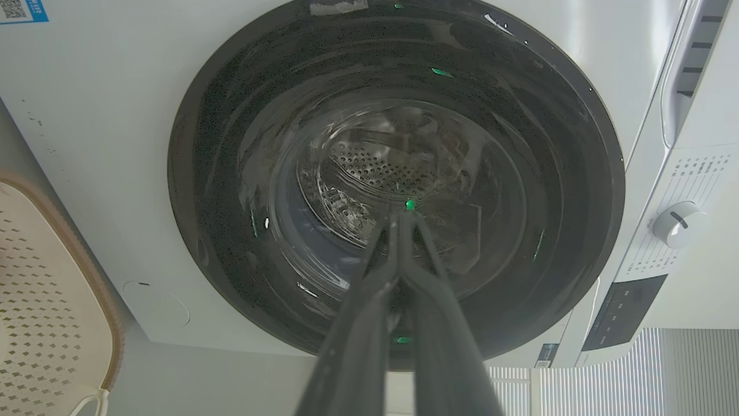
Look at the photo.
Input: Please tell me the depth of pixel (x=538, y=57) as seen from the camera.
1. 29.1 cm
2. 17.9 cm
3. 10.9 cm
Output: 1
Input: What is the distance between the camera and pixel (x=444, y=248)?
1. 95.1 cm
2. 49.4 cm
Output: 2
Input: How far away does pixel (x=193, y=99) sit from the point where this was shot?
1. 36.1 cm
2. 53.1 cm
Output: 1
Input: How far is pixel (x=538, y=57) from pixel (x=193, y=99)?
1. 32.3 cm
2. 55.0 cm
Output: 1
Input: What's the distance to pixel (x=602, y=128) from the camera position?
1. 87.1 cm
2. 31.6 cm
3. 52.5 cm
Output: 2
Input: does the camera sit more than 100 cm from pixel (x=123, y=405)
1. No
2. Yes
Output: 1
